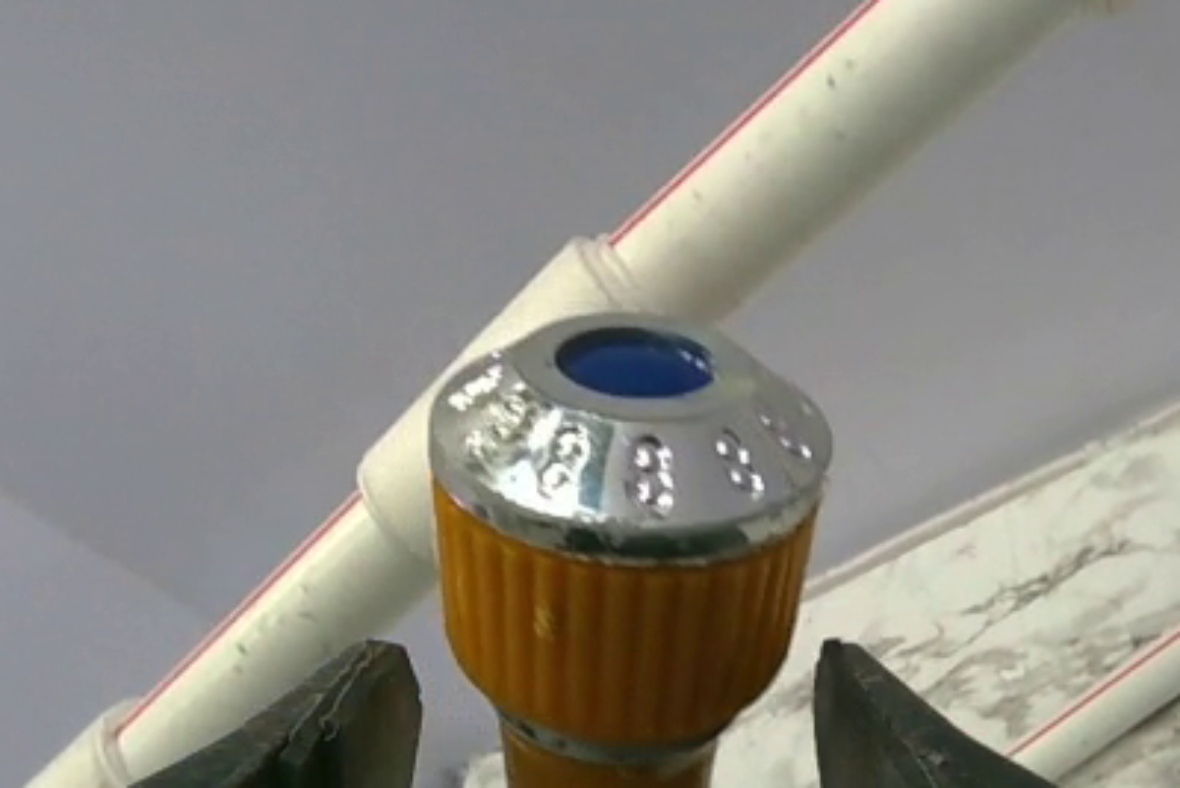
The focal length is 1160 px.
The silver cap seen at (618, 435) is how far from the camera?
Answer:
10.7 centimetres
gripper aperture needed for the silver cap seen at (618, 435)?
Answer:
3.9 centimetres
